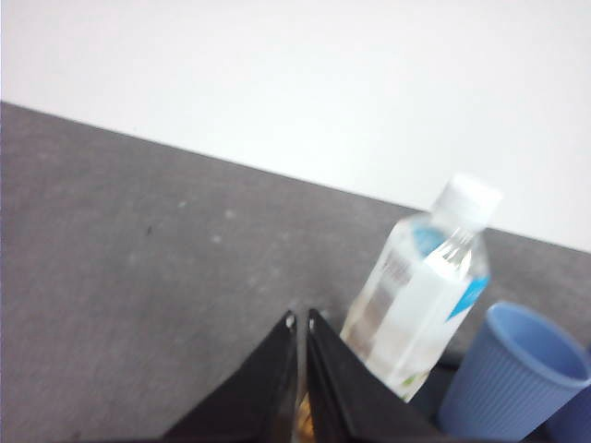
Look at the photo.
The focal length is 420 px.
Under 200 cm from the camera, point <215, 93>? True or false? True
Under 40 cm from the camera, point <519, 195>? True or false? False
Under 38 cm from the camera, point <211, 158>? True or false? False
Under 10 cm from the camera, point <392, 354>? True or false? False
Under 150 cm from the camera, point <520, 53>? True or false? True
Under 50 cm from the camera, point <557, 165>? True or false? False
